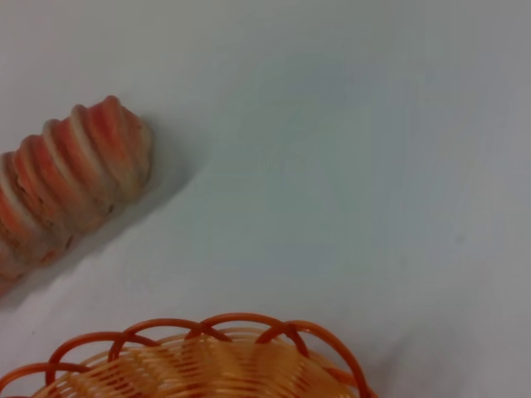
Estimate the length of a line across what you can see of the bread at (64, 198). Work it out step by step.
Real span ≈ 6.0 cm
Endpoints: (22, 140), (89, 232)
Span in pixels = √((89 − 22)² + (232 − 140)²) = 114 px
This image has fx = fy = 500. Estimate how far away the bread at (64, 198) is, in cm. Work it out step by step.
Depth = focal length × real span ÷ span in pixels = 500 × 6.0 ÷ 114 = 26.3 cm
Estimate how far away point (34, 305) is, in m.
0.274
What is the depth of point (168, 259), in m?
0.263
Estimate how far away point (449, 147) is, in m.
0.243
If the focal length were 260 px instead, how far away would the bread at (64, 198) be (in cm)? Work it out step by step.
Depth = focal length × real span ÷ span in pixels = 260 × 6.0 ÷ 114 = 13.7 cm
